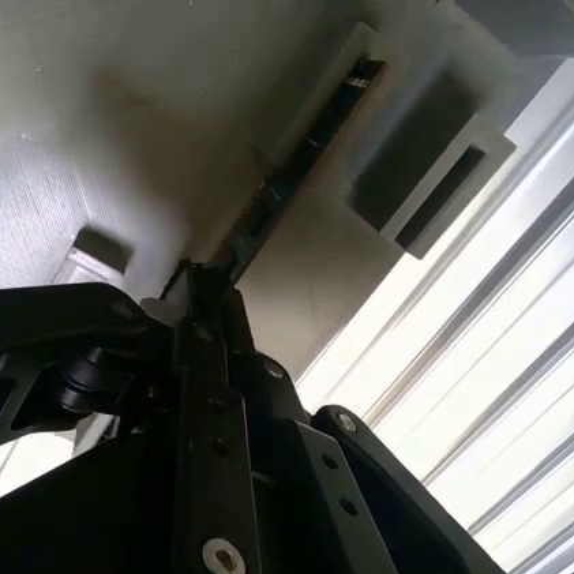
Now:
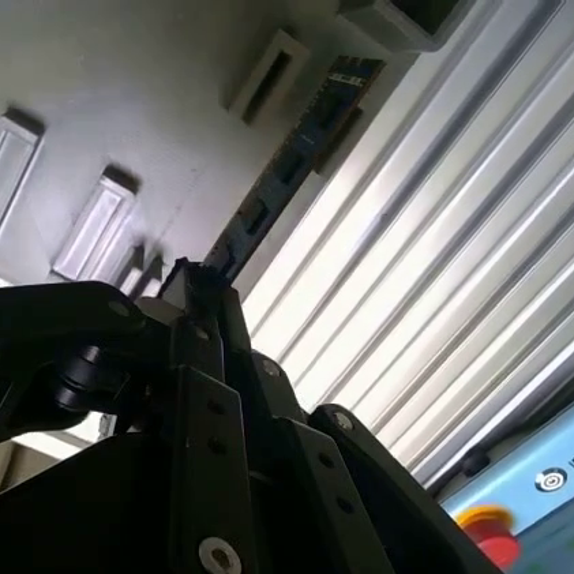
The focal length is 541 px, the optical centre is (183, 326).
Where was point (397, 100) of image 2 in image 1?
[517, 131]
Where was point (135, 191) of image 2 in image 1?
[123, 267]
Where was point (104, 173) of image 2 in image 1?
[77, 241]
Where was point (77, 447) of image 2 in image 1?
out of view
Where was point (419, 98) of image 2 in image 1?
[550, 128]
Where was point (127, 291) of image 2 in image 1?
hidden
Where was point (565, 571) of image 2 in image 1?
out of view
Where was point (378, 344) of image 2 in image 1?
[457, 455]
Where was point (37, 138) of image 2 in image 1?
out of view
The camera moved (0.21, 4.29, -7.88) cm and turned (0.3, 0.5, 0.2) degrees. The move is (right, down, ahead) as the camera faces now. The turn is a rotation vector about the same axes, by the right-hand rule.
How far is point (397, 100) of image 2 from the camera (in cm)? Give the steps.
Same point in image 1: (517, 131)
Lens distortion: small
Without the rotation = (517, 131) rotated by (-0.3, -0.5, -0.2) degrees = (509, 134)
Shift in x = 509 - 397 = 112 px
Pixels from centre = 509 - 183 = 326 px
Depth = (focal length * move right - pixels from centre * move ahead) / shift = (541 * 0.21 - 326 * (-7.88)) / 112 = (113.61 - (-2568.88)) / 112 = 2682.49 / 112 = 24.0 cm
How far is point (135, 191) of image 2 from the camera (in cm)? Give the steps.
Same point in image 1: (123, 267)
Lens distortion: small
Without the rotation = (123, 267) rotated by (-0.3, -0.5, -0.2) degrees = (118, 270)
Shift in y = 270 - 191 = 79 px
Pixels from centre = 270 - 326 = -56 px
Depth = (focal length * move down - pixels from centre * move ahead) / shift = (541 * 4.29 - (-56) * (-7.88)) / 79 = (2320.89 - 441.28) / 79 = 1879.61 / 79 = 23.8 cm
